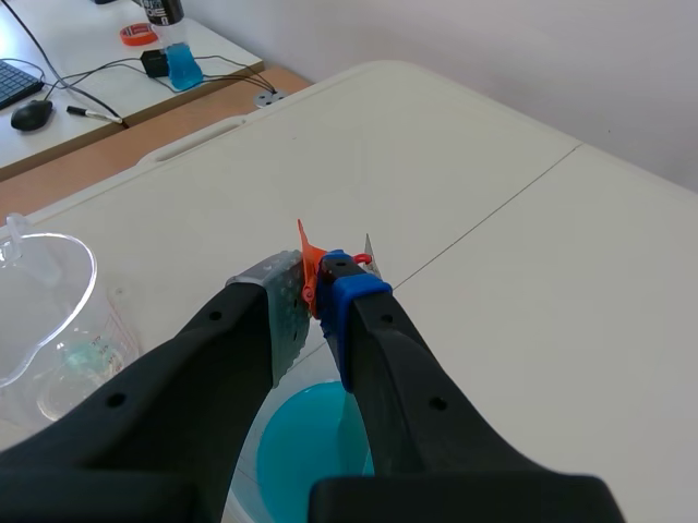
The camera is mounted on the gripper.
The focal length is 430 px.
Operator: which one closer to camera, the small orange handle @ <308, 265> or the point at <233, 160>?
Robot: the small orange handle @ <308, 265>
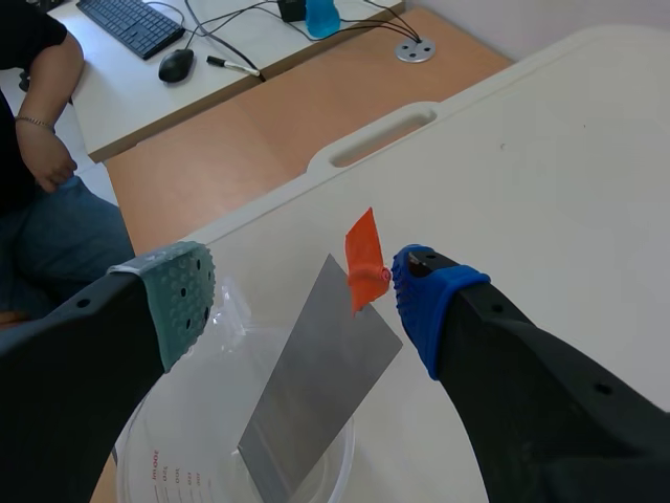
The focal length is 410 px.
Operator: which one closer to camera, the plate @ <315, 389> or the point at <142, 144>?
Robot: the plate @ <315, 389>
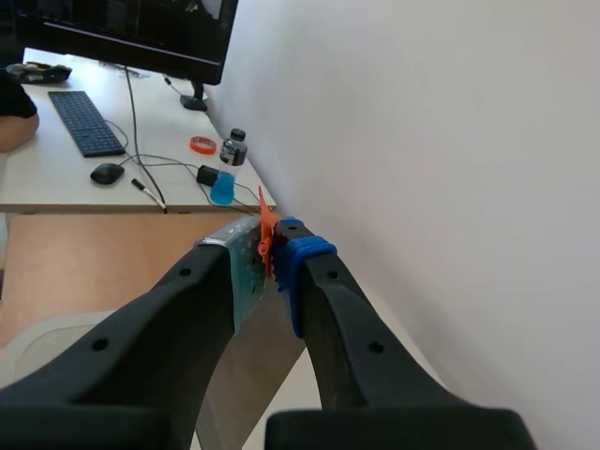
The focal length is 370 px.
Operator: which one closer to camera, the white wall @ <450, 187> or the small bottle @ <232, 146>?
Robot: the white wall
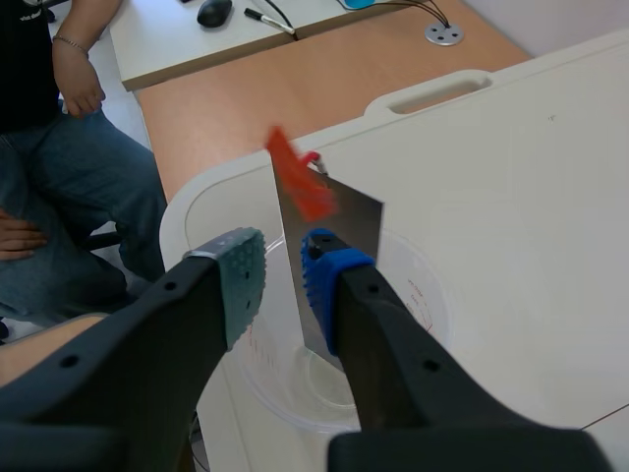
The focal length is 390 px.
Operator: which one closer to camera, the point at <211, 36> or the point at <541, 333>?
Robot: the point at <541, 333>
